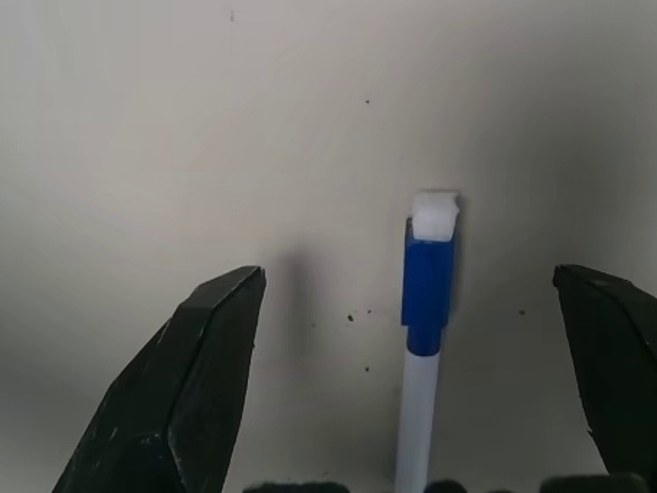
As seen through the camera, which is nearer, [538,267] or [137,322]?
[538,267]

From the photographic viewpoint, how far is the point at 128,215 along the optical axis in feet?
0.45

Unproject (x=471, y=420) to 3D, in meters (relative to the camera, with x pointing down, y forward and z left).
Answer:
(0.045, 0.145, -0.037)

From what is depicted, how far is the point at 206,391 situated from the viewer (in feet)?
0.31

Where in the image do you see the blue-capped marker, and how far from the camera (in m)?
[424,345], 0.135 m

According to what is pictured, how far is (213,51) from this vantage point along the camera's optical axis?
115 millimetres

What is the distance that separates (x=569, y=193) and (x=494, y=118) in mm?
22

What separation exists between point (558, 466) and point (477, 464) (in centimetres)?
2.1

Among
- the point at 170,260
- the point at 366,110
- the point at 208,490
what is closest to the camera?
the point at 208,490

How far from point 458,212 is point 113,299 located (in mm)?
89

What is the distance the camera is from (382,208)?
124 millimetres

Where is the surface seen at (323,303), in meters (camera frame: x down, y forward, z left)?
(0.014, 0.137, 0.001)

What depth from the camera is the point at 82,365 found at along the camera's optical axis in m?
0.16

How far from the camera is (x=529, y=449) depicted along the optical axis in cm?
14.6

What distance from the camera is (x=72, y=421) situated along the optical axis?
0.17 metres

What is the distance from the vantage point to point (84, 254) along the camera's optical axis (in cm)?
14.3
